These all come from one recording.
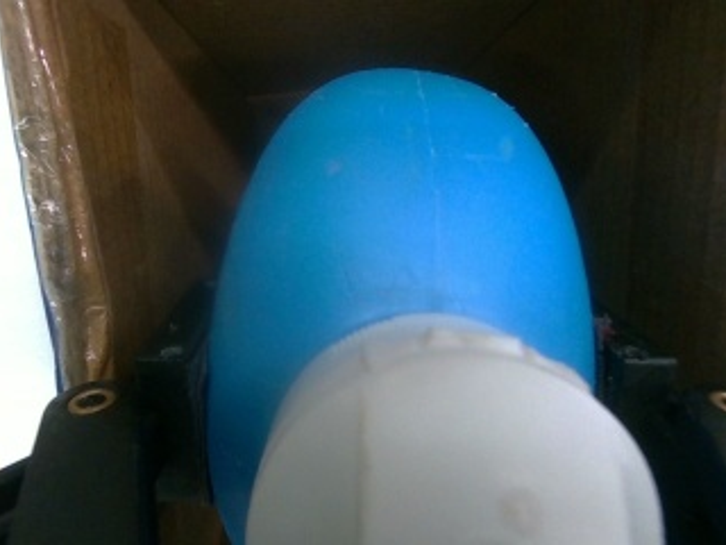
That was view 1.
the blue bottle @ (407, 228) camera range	2.7 inches
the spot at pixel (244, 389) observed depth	2.9 inches
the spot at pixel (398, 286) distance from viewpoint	2.7 inches
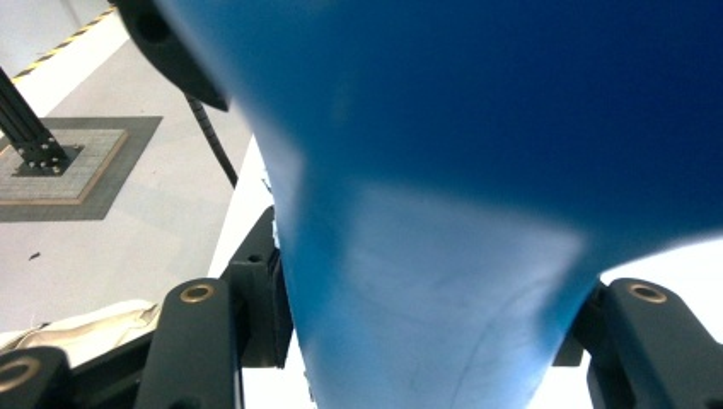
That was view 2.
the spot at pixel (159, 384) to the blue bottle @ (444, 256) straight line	1.7 inches
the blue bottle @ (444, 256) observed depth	2.2 inches
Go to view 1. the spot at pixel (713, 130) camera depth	3.1 inches
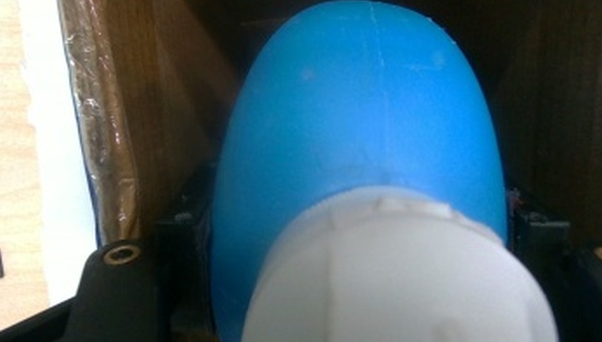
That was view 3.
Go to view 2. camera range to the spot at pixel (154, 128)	55.4 inches
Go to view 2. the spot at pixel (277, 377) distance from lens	9.5 inches
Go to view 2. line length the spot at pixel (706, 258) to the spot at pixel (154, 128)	62.0 inches
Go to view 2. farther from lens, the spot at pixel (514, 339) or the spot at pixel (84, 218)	The spot at pixel (84, 218)
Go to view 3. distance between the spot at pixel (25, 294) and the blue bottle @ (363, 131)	11.3 inches
